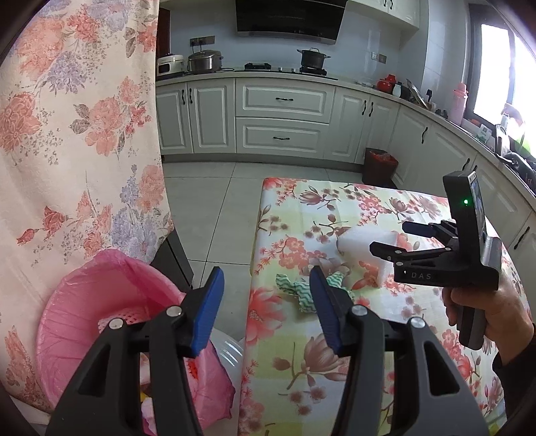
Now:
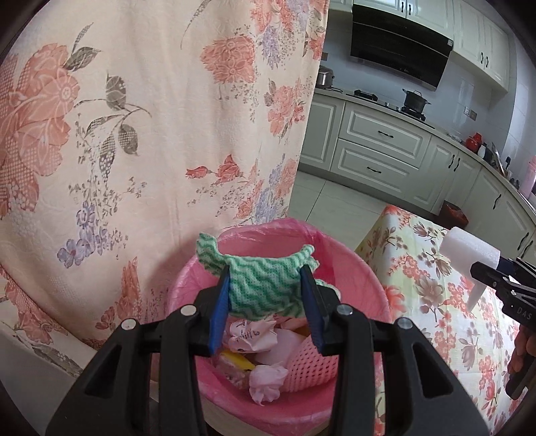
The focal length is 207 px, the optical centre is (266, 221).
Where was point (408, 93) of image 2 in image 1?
[303, 52]
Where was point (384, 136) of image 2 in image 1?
[284, 101]
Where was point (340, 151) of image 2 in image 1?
[241, 129]
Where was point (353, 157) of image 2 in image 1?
[256, 132]
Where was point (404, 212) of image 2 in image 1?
[288, 181]
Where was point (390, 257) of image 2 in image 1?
[259, 249]
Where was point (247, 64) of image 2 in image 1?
[26, 118]
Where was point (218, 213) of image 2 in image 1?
[66, 260]
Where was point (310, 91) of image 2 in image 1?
[148, 87]
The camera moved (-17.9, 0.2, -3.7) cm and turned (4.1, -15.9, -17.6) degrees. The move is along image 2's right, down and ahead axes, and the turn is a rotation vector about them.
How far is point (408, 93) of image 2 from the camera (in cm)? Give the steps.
Same point in image 1: (303, 52)
Lens distortion: too large to triangulate
Depth ≈ 118.6 cm
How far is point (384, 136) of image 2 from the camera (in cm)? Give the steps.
Same point in image 1: (284, 101)
Lens distortion: too large to triangulate
Depth ≈ 131.4 cm
